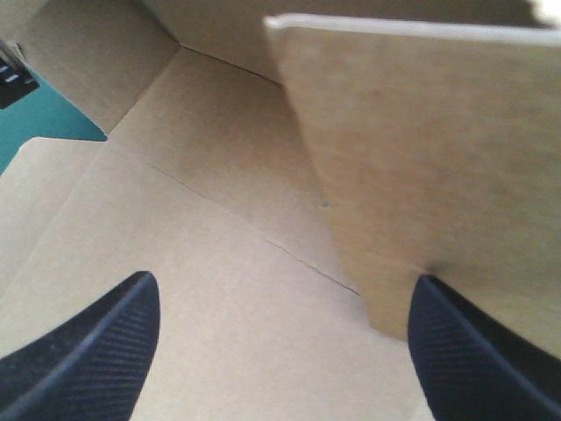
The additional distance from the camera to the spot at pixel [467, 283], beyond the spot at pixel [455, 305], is 2 cm.
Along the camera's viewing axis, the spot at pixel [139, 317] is 11 cm out.
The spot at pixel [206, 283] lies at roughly 26 cm from the camera.
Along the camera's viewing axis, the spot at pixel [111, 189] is 31 cm out.
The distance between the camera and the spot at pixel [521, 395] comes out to 7 cm.
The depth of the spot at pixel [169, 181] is 30 cm.
